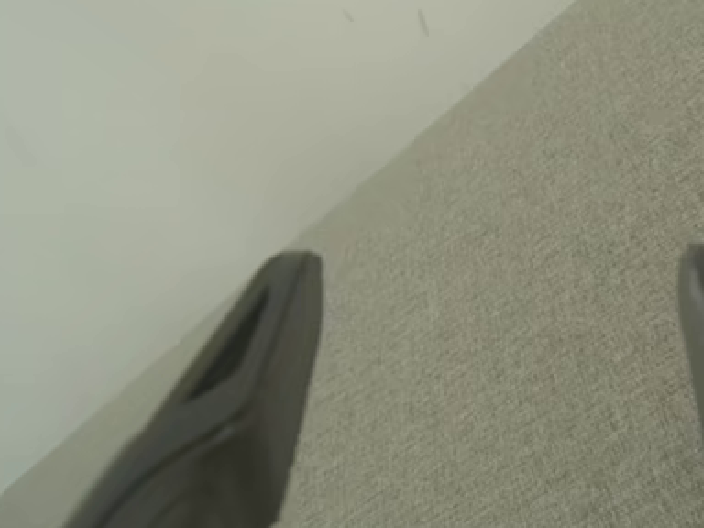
depth from camera for the point at (x=389, y=35)
Answer in a sentence.
Looking through the camera, the point at (x=389, y=35) is about 23 in away.
How far does the point at (x=512, y=250) lie from the point of view of this shot? Answer in a sentence.
The photo places the point at (x=512, y=250) at a depth of 12 in.
how far apart the point at (x=477, y=393) and the point at (x=512, y=250)
Answer in a sentence.
The 3D distance between the point at (x=477, y=393) and the point at (x=512, y=250) comes to 2 in.
depth from camera for the point at (x=360, y=79)
Answer in a sentence.
Looking through the camera, the point at (x=360, y=79) is about 24 in away.
Which is the more faraway one, the point at (x=477, y=393) or the point at (x=197, y=464)? Answer in a sentence.
Comparing the point at (x=477, y=393) with the point at (x=197, y=464), the object at greater depth is the point at (x=477, y=393).
